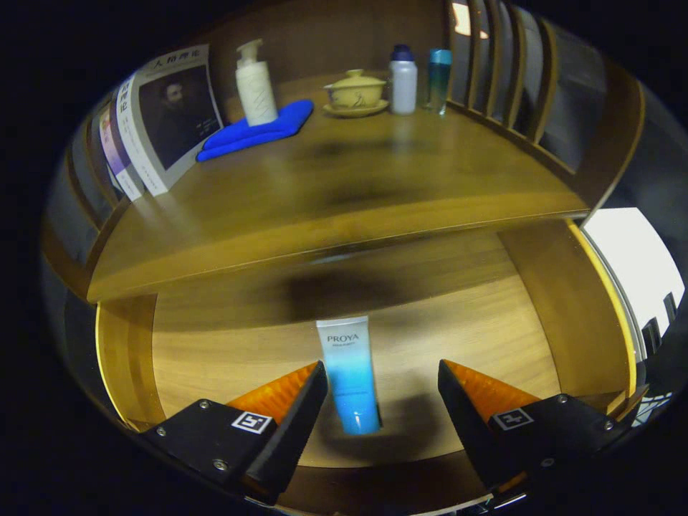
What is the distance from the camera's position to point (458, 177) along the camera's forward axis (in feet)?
0.50

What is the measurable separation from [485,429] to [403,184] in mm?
168

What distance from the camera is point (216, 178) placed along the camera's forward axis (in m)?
0.20

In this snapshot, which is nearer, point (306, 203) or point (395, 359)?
point (306, 203)

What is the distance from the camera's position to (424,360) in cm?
18.4

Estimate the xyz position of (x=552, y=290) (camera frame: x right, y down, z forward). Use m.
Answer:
(0.194, 0.034, 0.155)

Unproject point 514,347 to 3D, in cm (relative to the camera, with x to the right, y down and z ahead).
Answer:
(16.6, 10.2, 17.0)

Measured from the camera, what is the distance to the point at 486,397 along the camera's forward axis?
77 millimetres

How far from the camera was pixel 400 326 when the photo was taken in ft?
0.67

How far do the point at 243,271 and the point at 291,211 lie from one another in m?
0.05

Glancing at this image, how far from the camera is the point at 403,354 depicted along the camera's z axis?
191 mm

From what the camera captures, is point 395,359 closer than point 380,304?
Yes

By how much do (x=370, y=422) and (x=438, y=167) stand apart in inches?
9.16

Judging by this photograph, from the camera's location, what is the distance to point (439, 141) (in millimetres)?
194

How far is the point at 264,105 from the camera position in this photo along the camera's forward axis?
0.23 meters

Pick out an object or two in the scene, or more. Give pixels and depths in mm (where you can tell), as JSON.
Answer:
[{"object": "yellowish lidded tea bowl", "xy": [355, 90]}, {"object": "folded blue cloth", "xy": [259, 132], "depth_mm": 231}, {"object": "drawer", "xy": [416, 337], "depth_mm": 197}, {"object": "counter", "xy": [357, 193], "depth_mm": 151}, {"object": "teal bottle", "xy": [439, 80]}, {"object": "dark blue cap", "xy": [403, 54]}]

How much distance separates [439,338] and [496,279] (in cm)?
9.8

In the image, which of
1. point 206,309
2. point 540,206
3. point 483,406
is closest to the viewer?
point 483,406
